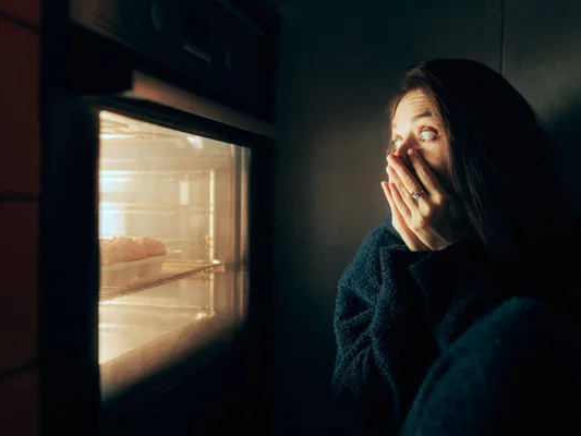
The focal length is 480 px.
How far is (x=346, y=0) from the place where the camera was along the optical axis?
128 cm

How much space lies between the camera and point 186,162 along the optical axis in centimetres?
109

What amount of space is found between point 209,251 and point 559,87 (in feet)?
3.01

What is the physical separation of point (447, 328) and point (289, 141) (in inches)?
27.1

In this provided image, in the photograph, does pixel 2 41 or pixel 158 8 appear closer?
pixel 2 41

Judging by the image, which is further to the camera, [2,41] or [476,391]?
[476,391]

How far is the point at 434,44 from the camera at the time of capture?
1.23 meters

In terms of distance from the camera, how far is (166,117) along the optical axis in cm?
80

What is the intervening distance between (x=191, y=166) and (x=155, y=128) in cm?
21

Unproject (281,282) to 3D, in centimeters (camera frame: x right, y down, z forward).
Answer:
(-2, 18, 136)

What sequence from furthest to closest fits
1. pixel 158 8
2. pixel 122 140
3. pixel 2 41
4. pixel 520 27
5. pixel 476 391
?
1. pixel 520 27
2. pixel 122 140
3. pixel 158 8
4. pixel 476 391
5. pixel 2 41

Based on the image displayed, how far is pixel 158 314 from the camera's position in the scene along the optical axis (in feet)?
3.56

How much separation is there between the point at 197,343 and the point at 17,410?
453 millimetres

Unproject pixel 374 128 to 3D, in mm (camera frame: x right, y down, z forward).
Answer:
(224, -241, 1286)

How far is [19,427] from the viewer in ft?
1.92

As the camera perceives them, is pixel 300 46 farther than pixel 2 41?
Yes

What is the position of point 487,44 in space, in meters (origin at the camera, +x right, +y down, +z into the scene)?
(0.49, -0.43, 1.19)

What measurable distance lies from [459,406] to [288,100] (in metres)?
0.93

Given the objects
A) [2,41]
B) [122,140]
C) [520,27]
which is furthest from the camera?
[520,27]

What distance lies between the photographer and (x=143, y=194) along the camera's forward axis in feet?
3.53

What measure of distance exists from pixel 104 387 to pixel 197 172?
54cm

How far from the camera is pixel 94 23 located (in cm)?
68

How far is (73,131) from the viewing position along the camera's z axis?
2.10 feet
